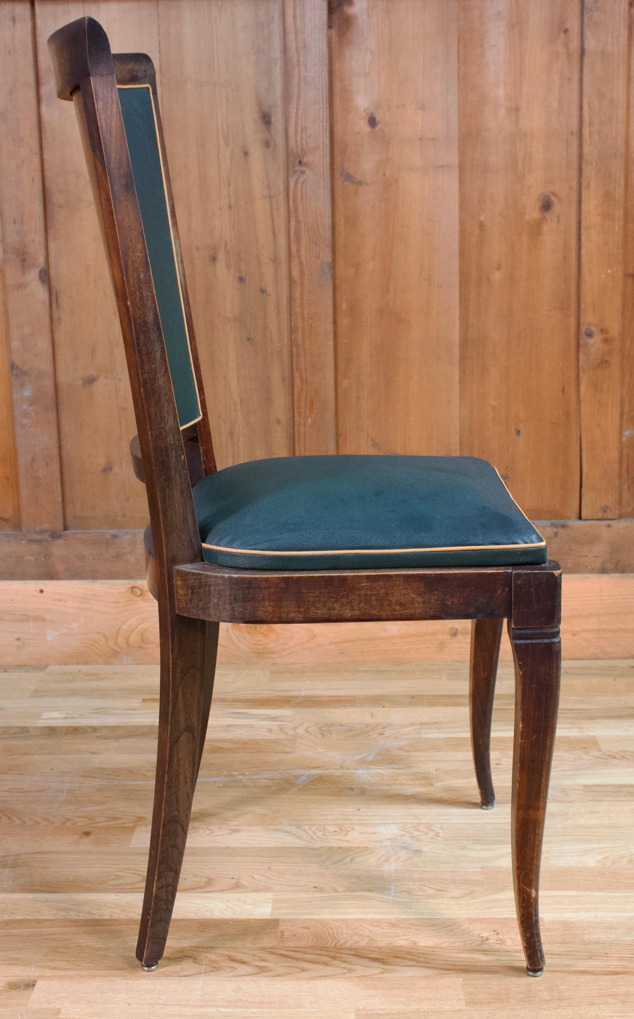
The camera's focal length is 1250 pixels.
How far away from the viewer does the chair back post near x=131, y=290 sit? 128 cm.
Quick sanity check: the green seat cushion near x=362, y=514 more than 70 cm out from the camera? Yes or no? Yes.
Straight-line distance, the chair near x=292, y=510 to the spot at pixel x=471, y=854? 57 cm.
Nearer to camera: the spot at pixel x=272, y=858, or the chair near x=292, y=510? The chair near x=292, y=510.
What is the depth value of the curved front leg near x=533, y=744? 133 cm.
